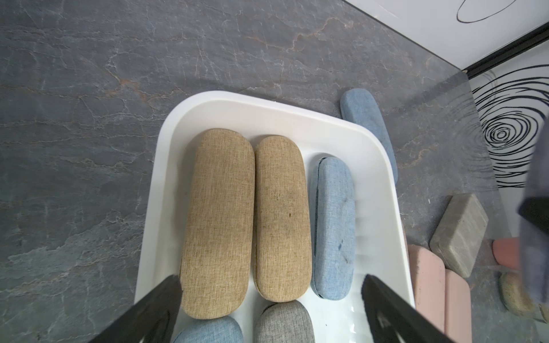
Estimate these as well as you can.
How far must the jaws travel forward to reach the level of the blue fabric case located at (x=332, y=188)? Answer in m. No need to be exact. Approximately 0.14 m.
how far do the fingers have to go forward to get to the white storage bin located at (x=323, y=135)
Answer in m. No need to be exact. Around 0.16 m forward.
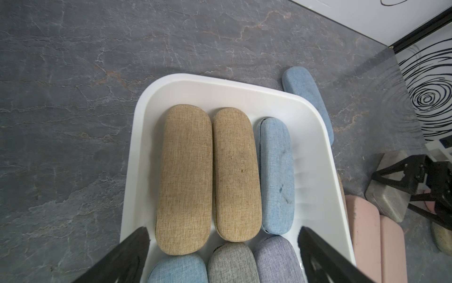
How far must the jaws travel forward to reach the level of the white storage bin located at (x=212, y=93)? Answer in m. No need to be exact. Approximately 0.14 m.
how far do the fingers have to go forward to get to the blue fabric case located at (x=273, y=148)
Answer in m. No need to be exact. Around 0.14 m forward.
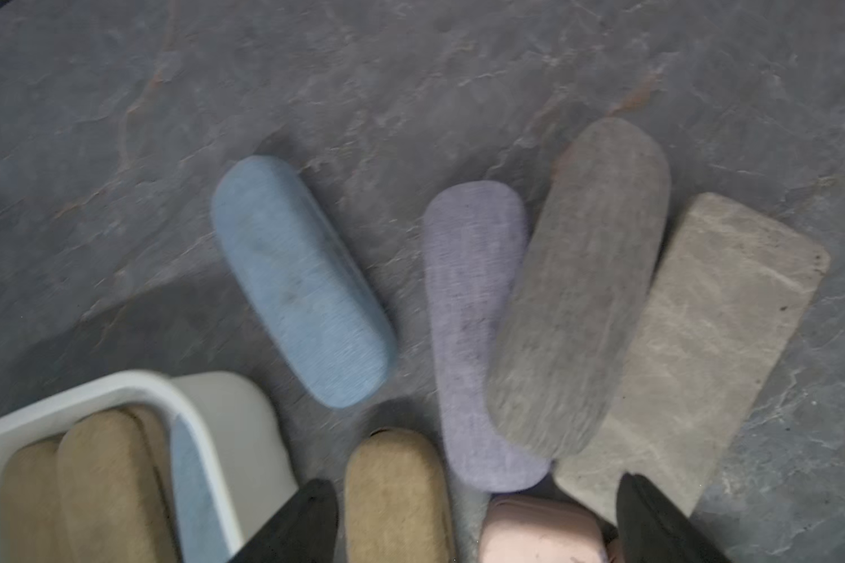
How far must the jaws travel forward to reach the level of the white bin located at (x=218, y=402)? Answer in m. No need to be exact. Approximately 0.10 m.
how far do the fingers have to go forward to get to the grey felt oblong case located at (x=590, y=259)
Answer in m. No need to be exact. Around 0.09 m forward.
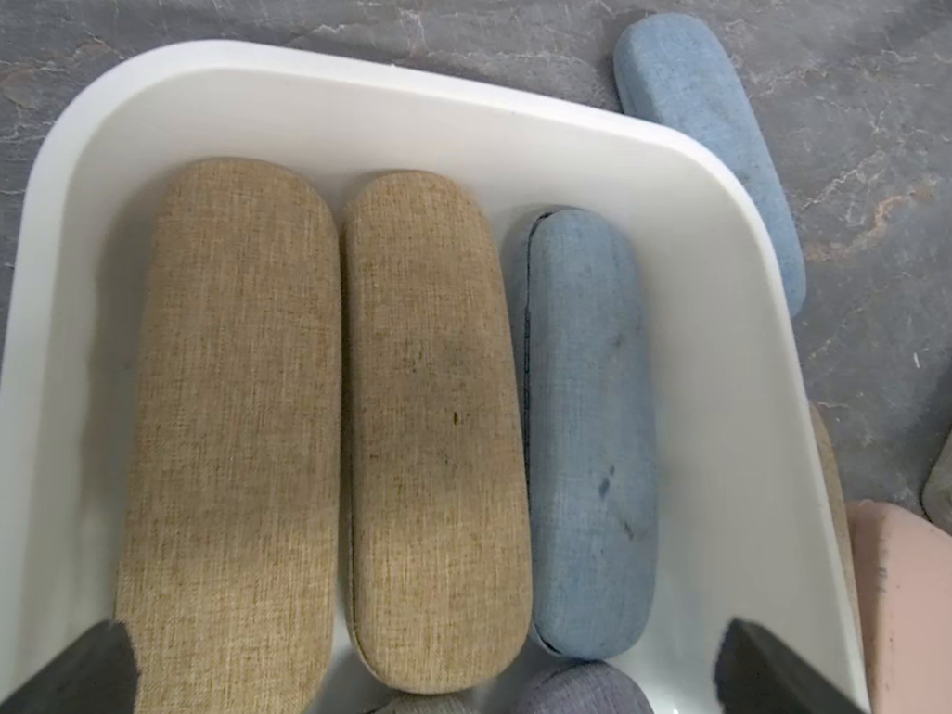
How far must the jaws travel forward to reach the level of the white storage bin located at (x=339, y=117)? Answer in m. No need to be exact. Approximately 0.14 m.
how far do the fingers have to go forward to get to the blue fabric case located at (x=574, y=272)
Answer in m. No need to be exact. Around 0.16 m forward.
